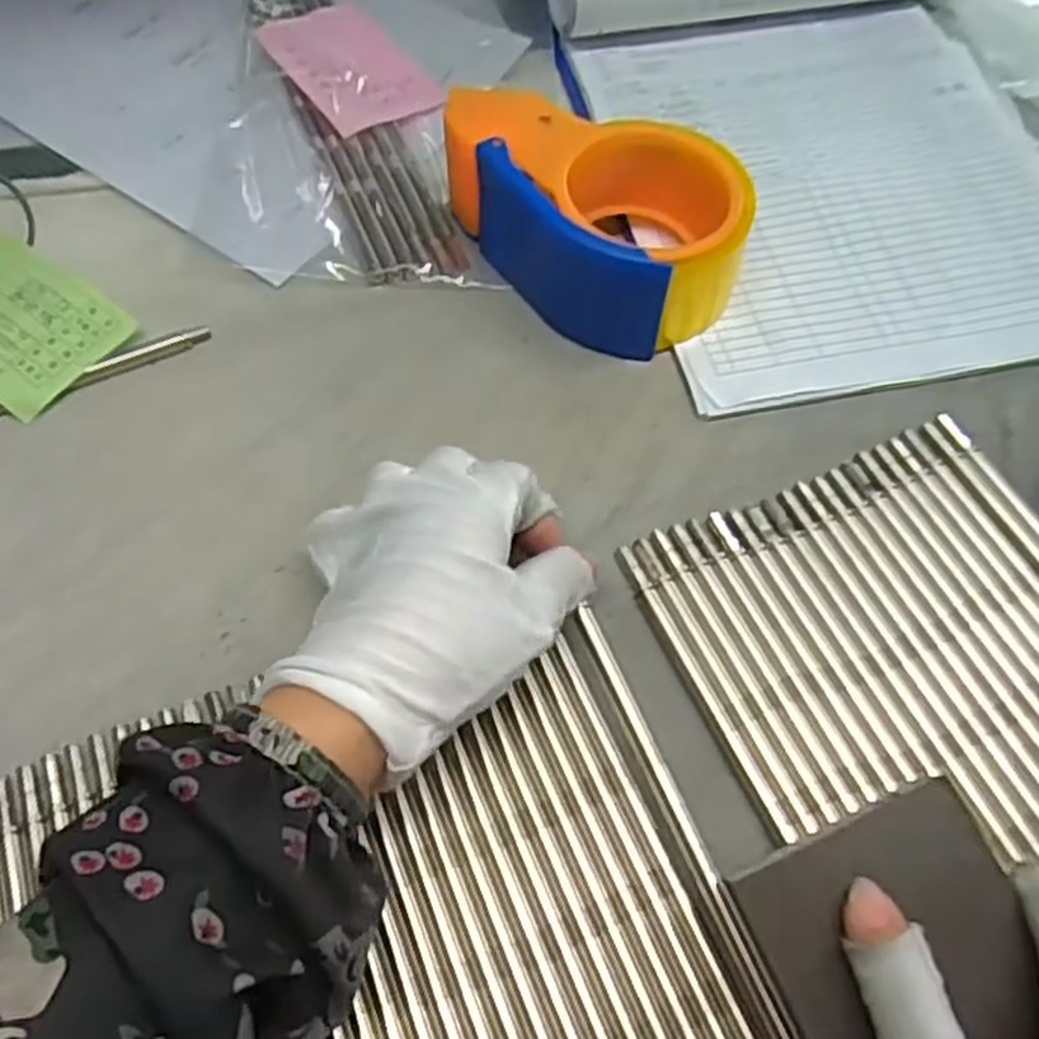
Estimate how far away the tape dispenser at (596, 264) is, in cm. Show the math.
Opposite edges: (450, 206), (757, 206)
True size ≈ 13.7 cm
Apparent size = 757 - 450 = 307 px
Focal length ≈ 910 px
Depth = focal length × true size / apparent size = 910 × 13.7 / 307 = 40.6 cm
